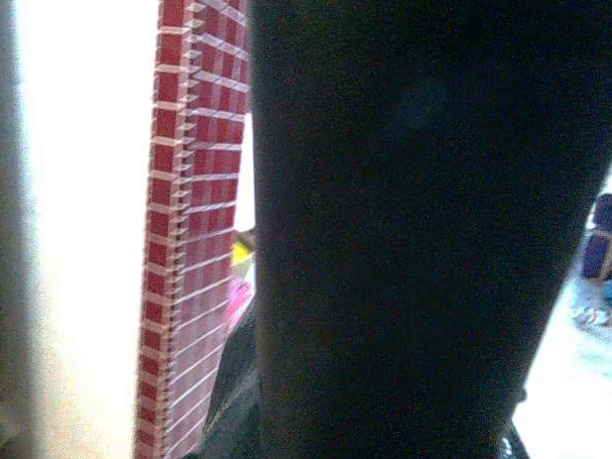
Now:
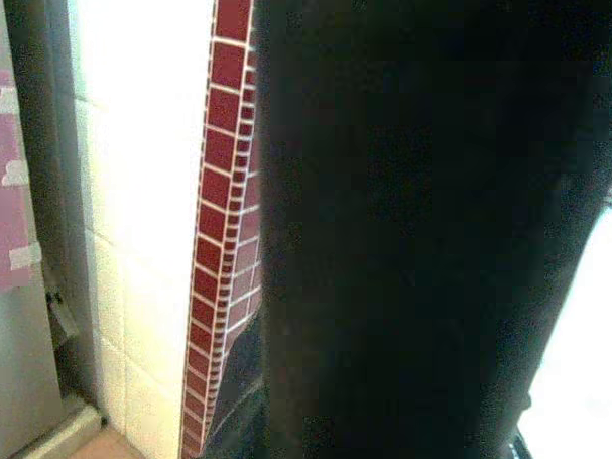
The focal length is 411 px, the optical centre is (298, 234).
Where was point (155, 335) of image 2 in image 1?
[104, 419]
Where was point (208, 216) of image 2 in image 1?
[150, 308]
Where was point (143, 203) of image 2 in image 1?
[92, 301]
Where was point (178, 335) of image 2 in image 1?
[126, 415]
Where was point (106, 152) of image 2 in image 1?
[57, 260]
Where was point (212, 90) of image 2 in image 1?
[149, 212]
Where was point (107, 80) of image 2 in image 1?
[59, 202]
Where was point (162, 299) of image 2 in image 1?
[110, 384]
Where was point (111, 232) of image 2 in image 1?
[60, 328]
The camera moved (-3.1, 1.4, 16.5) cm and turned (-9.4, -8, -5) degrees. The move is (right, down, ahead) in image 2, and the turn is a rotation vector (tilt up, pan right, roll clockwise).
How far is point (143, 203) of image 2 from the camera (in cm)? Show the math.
Same point in image 1: (92, 301)
Lens distortion: small
Without the rotation = (92, 301) rotated by (9.4, 8, 5) degrees = (159, 217)
Parallax in x = 159 - 143 = 16 px
Pixels from centre = 159 - 298 = -139 px
Depth = (focal length · move right - pixels from centre · move ahead) / parallax = (411 · (-3.1) - (-139) · 16.5) / 16 = (-1274.1 - (-2293.5)) / 16 = 1019.4 / 16 = 63.7 cm
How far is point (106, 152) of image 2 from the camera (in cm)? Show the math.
Same point in image 1: (57, 260)
Lens distortion: small
Without the rotation = (57, 260) rotated by (9.4, 8, 5) degrees = (129, 175)
Parallax in x = 129 - 106 = 23 px
Pixels from centre = 129 - 298 = -169 px
Depth = (focal length · move right - pixels from centre · move ahead) / parallax = (411 · (-3.1) - (-169) · 16.5) / 23 = (-1274.1 - (-2788.5)) / 23 = 1514.4 / 23 = 65.8 cm
